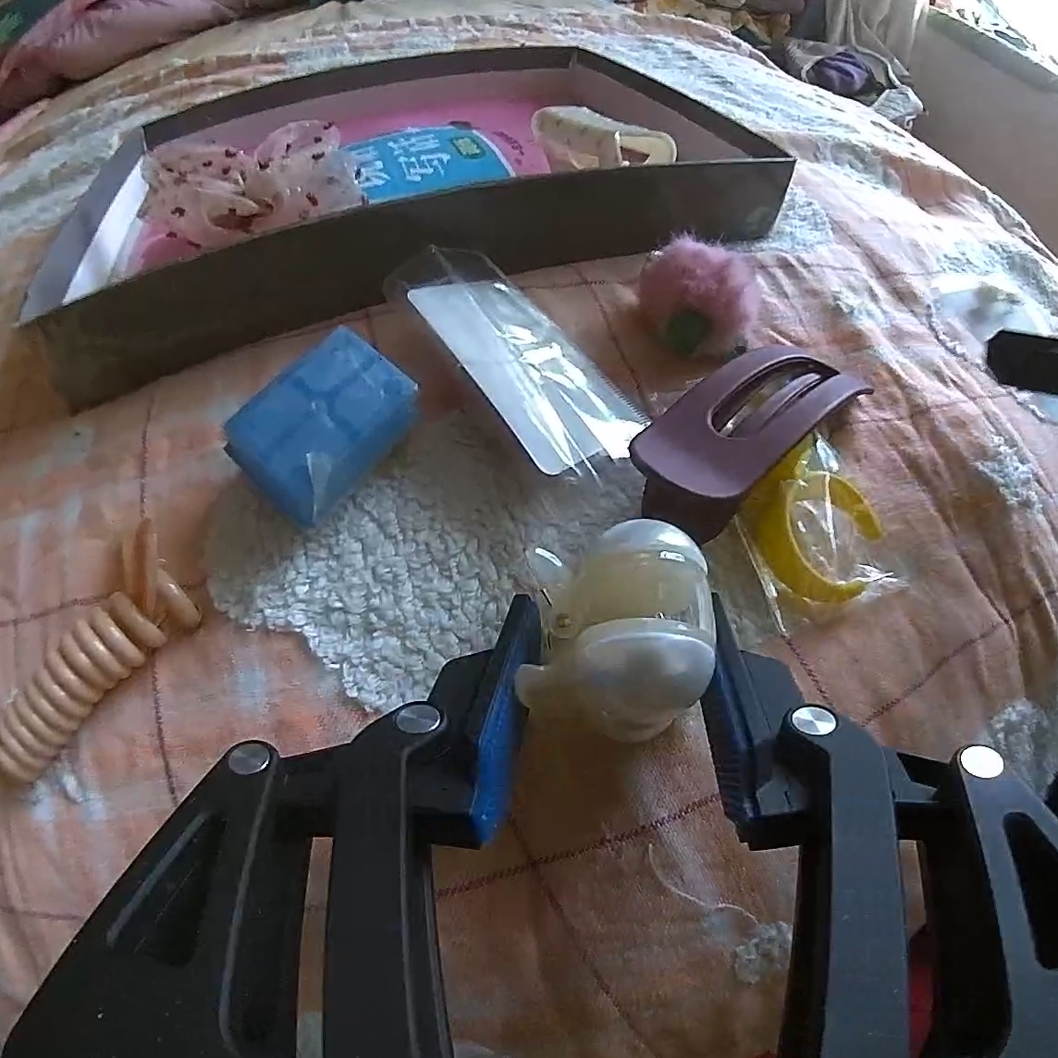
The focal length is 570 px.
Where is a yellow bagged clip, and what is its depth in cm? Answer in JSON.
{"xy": [816, 535], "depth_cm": 14.1}
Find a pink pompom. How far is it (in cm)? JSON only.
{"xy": [695, 294], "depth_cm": 16.3}
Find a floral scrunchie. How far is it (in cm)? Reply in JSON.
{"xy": [242, 183], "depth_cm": 16.6}
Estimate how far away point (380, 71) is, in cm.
26.9
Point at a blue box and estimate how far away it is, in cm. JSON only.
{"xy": [322, 424], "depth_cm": 11.6}
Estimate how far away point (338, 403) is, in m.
0.119
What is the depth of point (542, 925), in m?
0.088
